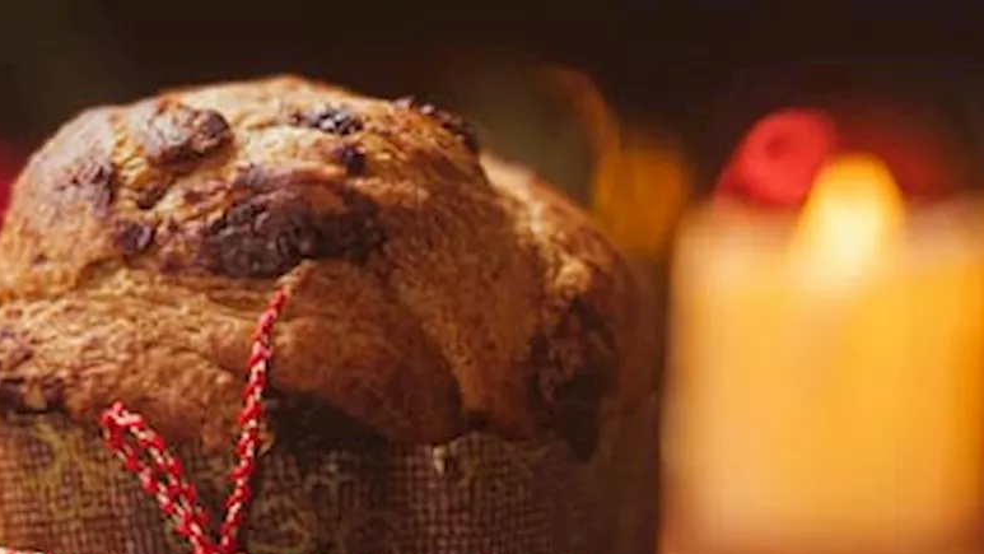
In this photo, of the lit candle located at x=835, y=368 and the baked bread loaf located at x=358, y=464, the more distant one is the lit candle.
